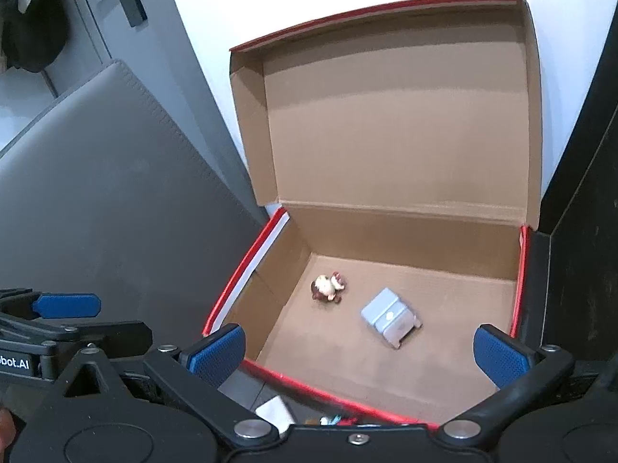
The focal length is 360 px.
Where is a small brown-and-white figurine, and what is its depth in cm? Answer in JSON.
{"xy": [325, 288], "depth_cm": 45.4}
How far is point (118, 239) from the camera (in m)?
0.33
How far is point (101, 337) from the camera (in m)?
0.15
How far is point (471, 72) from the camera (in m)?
0.30
